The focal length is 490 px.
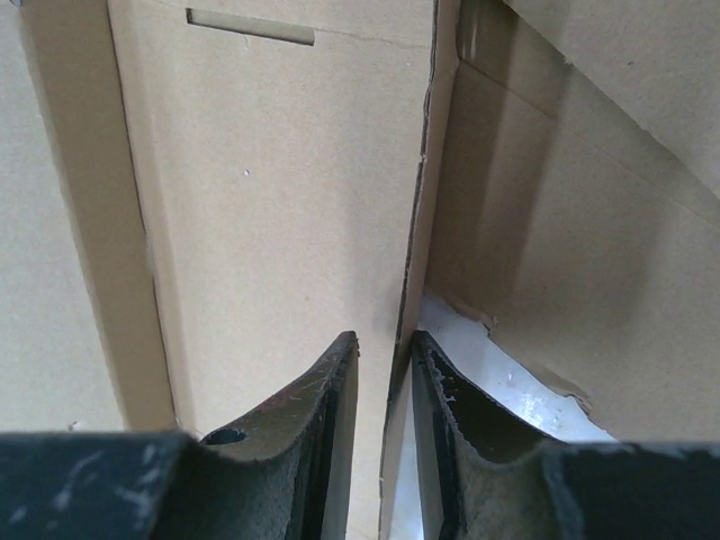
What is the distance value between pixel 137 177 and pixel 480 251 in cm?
14.8

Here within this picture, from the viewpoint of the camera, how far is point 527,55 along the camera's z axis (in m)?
0.11

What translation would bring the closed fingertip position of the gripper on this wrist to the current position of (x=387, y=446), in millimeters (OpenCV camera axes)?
(2, 42, 26)

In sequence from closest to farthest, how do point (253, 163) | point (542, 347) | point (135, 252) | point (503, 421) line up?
point (503, 421)
point (542, 347)
point (253, 163)
point (135, 252)

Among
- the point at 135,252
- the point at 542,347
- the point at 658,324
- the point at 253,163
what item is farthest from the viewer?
the point at 135,252

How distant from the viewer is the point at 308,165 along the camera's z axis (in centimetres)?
15.4

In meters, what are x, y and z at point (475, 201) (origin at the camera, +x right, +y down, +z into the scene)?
(0.031, -0.018, 0.127)

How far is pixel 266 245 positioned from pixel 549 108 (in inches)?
4.30

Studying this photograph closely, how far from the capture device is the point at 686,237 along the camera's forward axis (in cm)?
10.2

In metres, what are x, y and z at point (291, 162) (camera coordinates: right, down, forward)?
(-0.021, -0.034, 0.157)

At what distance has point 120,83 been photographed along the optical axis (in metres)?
0.19

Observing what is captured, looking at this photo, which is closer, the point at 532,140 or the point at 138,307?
the point at 532,140

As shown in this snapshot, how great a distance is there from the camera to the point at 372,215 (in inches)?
5.82

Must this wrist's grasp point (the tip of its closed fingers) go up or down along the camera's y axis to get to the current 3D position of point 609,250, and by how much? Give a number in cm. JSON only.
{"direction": "up", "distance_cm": 2.6}

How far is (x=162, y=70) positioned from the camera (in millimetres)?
173

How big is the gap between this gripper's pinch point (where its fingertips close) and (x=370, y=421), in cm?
5.2

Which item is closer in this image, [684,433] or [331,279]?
[684,433]

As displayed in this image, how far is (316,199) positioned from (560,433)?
10.4cm

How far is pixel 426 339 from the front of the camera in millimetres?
132

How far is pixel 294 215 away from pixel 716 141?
0.391 ft

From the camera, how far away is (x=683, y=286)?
106 millimetres

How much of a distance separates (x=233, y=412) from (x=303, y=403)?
0.535ft

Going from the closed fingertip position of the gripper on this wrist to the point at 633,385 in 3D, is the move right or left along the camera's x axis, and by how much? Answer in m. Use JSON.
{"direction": "right", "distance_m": 0.064}

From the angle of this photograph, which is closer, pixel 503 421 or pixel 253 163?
pixel 503 421

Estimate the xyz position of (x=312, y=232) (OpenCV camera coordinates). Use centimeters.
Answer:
(-1.6, -1.3, 16.4)

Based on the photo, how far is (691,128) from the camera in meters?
0.09

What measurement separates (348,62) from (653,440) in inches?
5.17
